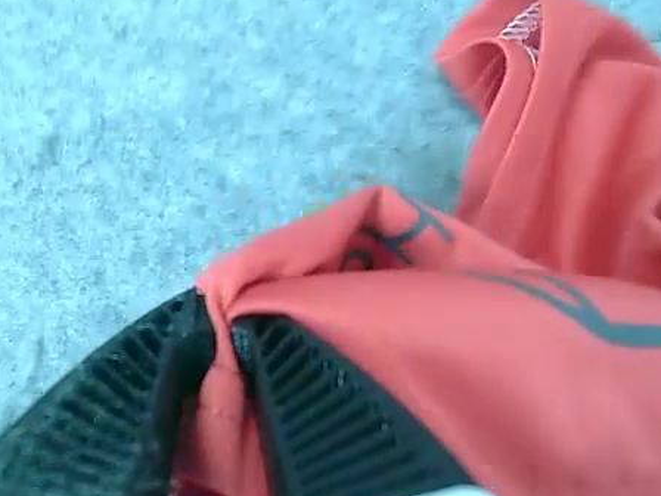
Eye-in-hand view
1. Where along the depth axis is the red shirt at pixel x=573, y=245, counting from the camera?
Seen from the camera, the red shirt at pixel x=573, y=245 lies at a depth of 0.178 m.
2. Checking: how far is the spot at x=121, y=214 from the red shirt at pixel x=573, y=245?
The Euclidean distance from the spot at x=121, y=214 to the red shirt at pixel x=573, y=245 measures 0.125 m.
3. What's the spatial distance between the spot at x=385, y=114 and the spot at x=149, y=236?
The Euclidean distance from the spot at x=385, y=114 to the spot at x=149, y=236 measures 0.079 m.
